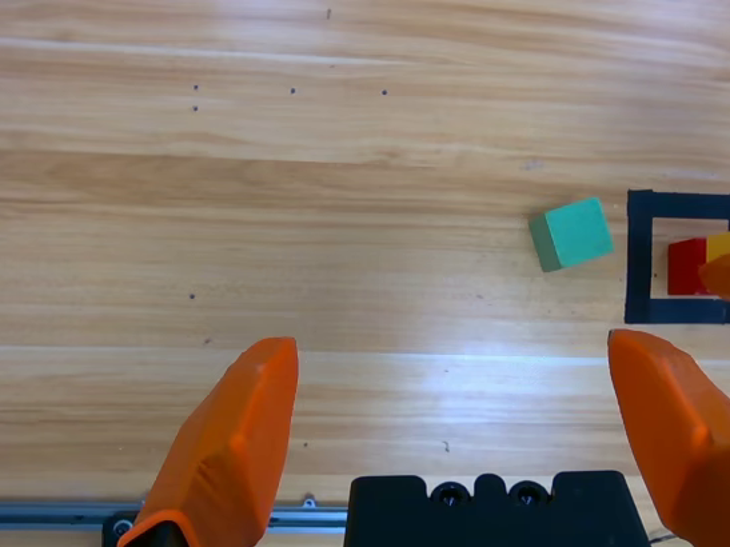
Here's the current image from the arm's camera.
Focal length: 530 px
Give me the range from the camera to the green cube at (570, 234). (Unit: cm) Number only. 35.7
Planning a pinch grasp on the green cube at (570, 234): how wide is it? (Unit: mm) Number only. 50
